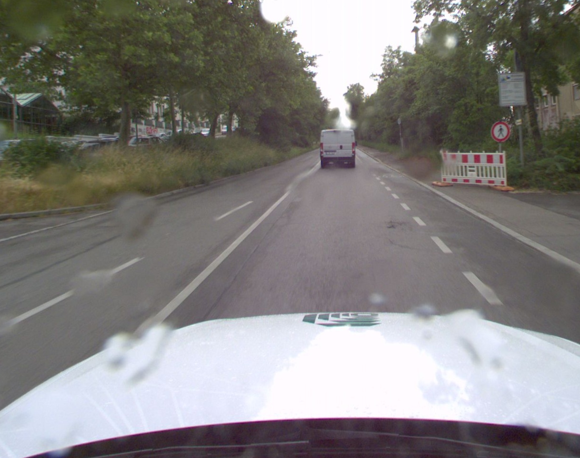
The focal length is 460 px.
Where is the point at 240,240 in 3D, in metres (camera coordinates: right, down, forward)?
(-0.75, 0.13, 7.52)

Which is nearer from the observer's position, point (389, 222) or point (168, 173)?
point (389, 222)

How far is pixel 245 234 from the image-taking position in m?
7.89

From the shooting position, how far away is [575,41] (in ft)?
39.1

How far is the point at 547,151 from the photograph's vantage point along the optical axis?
43.0 feet

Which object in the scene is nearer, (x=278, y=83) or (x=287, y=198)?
(x=287, y=198)

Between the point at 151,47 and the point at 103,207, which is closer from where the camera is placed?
the point at 103,207

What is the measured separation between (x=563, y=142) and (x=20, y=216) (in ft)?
49.8

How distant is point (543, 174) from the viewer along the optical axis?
40.7 ft

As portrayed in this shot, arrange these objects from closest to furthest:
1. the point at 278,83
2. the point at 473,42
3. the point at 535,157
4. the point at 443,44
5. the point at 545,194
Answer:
1. the point at 545,194
2. the point at 473,42
3. the point at 535,157
4. the point at 443,44
5. the point at 278,83

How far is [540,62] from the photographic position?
14.9 m

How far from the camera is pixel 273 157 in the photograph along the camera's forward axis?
3626 centimetres

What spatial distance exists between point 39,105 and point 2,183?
3965cm

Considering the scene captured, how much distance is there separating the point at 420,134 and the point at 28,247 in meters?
28.7

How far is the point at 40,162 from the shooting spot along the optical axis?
1413 centimetres

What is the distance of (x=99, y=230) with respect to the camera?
941cm

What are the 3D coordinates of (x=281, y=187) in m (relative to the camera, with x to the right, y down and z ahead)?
(-0.26, -1.41, 15.52)

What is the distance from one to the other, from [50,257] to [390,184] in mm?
10465

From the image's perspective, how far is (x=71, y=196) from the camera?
41.6 feet

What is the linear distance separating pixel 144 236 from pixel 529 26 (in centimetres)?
1212

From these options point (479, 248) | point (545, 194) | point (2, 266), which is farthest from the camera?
point (545, 194)

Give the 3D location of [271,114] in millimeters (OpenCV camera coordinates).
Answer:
(-1870, -11800, 47265)

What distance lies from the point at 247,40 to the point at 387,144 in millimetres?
28183
